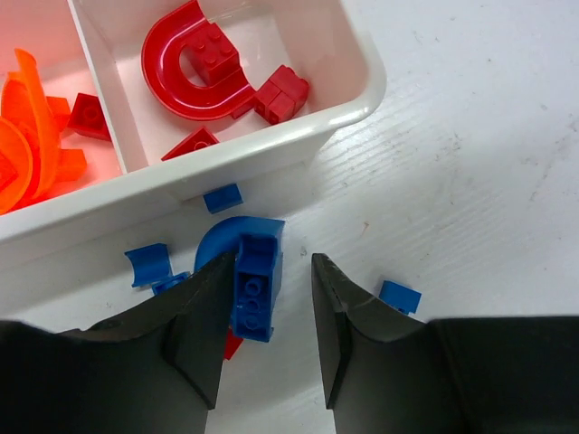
### Work out how far the gripper fingertips are from the small blue lego at pixel x=396, y=296. Use inches.
2.2 in

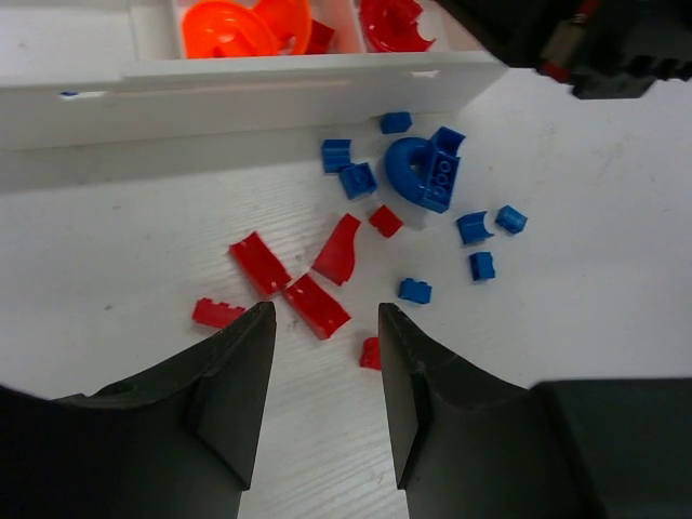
### Work out how far the gripper fingertips are from the small blue lego at pixel x=414, y=291. Use inches.
3.6 in

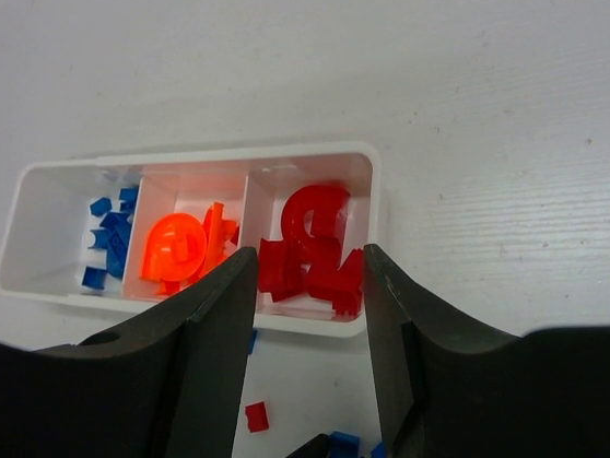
### Work out how far the gripper fingertips are from the blue lego at pixel x=100, y=207. Use inches.
10.9 in

